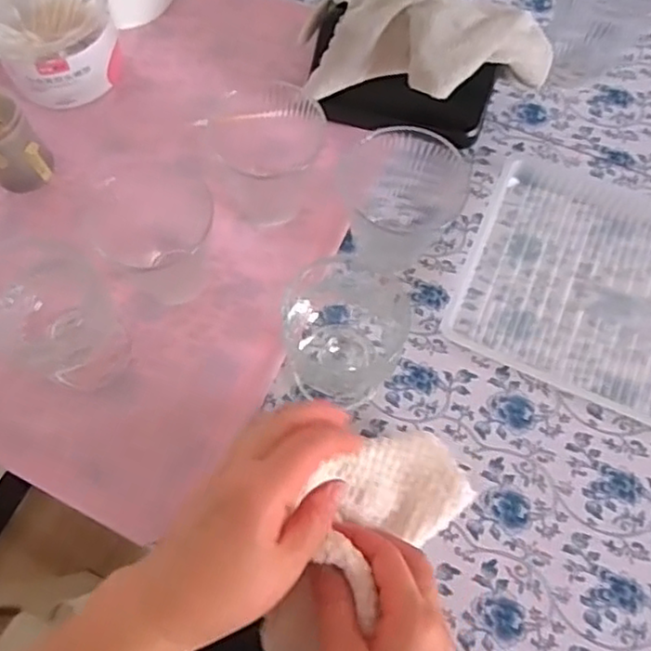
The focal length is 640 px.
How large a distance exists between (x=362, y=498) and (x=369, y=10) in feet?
1.04

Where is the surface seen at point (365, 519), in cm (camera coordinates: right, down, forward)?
(2.1, 11.0, 38.2)

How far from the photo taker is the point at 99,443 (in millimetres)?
400

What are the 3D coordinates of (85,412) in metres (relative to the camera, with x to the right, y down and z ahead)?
(-0.156, 0.056, 0.410)

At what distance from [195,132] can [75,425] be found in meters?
0.25

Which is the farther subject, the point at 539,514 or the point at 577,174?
the point at 577,174

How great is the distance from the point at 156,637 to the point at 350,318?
233 mm

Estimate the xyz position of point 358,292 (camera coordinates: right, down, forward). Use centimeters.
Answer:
(2.2, -2.4, 45.8)

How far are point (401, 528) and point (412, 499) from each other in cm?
1.8

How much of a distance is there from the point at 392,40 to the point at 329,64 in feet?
0.16

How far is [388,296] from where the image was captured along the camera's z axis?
459mm

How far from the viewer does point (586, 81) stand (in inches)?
21.06

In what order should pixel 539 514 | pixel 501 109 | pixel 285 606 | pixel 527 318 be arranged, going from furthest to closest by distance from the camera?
pixel 501 109 > pixel 527 318 > pixel 539 514 > pixel 285 606

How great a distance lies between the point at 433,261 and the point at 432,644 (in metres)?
0.25

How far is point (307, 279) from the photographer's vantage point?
1.504 ft

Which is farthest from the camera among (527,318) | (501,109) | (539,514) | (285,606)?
(501,109)

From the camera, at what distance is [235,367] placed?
435 millimetres

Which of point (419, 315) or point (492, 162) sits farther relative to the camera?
point (492, 162)

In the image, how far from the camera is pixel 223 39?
1.792 feet

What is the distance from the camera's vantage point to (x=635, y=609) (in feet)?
1.33

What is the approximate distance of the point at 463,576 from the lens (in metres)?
0.40

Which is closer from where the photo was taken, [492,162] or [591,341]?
[591,341]

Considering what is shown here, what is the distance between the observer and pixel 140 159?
49.6cm
